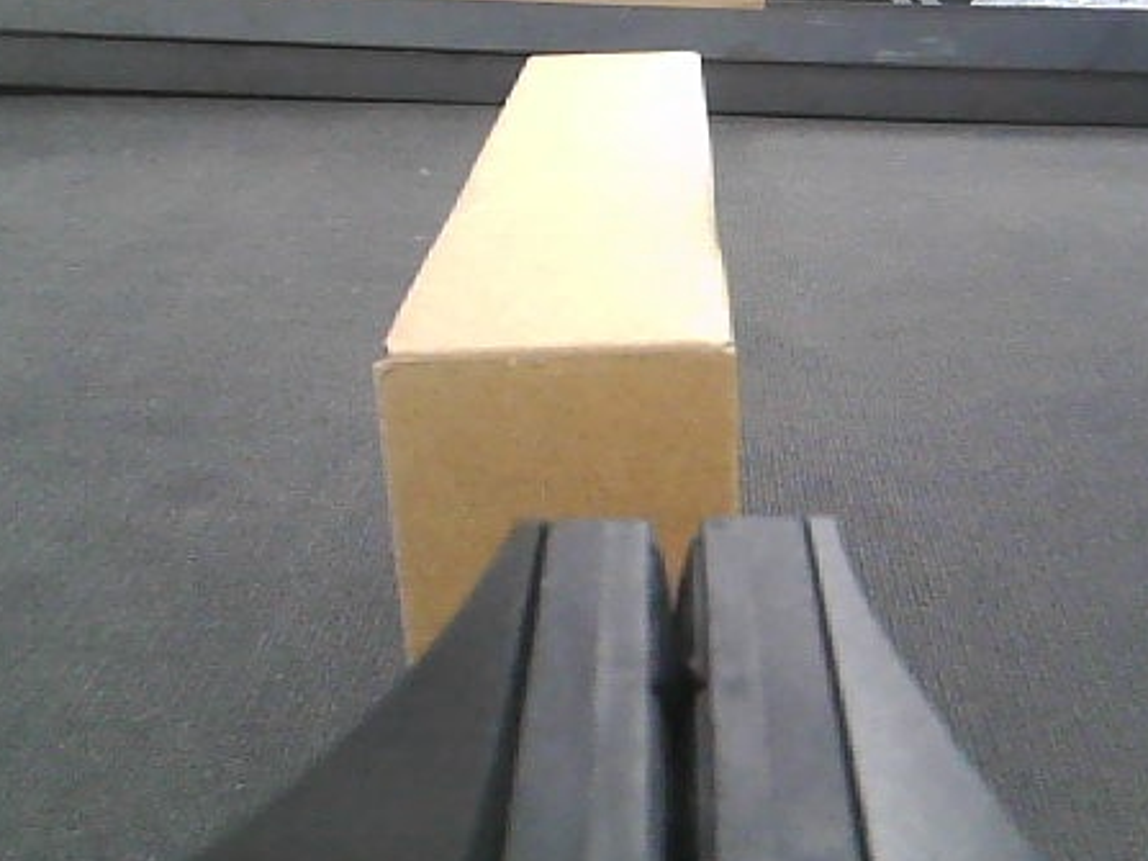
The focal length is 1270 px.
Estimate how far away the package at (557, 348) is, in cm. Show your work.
True size: about 5.1 cm
Opposite edges: (375, 368), (733, 329)
Size in the image = sqrt((733 - 375)^2 + (368 - 329)^2) = 360 px
Distance = focal length * true size / size in the image = 1270 * 5.1 / 360 = 18.0 cm
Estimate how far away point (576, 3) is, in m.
0.89
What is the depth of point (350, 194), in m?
0.73
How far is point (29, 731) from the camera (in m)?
0.32
